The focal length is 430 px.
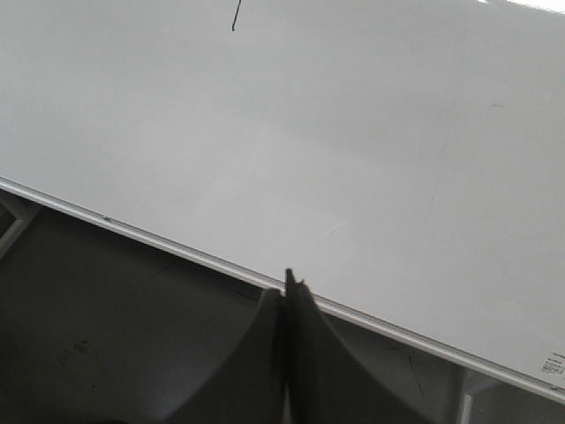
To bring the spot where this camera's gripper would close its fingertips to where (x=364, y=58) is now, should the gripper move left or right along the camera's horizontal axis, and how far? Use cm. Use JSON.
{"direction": "right", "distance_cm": 6.8}

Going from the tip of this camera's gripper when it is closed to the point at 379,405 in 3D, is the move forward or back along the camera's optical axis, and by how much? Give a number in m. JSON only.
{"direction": "back", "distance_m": 0.053}

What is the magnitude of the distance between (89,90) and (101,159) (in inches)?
3.08

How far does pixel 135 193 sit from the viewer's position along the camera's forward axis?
1.663 ft

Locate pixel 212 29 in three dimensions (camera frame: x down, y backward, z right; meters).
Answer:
(-0.157, -0.398, -0.062)

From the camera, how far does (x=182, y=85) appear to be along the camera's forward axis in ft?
1.413

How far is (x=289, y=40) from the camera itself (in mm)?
382

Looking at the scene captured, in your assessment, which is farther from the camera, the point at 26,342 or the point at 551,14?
the point at 26,342

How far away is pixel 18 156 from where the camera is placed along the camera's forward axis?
0.542m

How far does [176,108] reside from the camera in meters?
0.444

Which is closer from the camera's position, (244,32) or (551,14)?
(551,14)

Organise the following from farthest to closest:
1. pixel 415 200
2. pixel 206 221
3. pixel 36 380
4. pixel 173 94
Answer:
pixel 36 380 > pixel 206 221 > pixel 173 94 > pixel 415 200

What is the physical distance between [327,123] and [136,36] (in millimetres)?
203

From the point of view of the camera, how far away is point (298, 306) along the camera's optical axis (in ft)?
0.323

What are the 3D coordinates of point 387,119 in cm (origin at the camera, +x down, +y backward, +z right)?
(-7.2, -38.1, 9.4)

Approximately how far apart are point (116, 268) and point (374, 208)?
0.997 meters

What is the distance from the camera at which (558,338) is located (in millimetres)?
408

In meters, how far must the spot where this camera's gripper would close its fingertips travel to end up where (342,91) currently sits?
0.302

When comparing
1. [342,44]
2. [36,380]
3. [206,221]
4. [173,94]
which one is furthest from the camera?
[36,380]

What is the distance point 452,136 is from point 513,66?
67 millimetres

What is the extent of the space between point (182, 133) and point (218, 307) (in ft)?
2.634

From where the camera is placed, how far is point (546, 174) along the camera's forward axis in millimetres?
356

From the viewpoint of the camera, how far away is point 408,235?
41.8cm

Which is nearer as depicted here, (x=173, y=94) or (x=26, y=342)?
(x=173, y=94)

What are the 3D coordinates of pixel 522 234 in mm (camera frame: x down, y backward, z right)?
(28, -381, 210)

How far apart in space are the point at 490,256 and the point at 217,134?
0.284m

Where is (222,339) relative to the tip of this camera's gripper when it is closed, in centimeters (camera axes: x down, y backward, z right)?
(32.4, -101.2, -15.3)
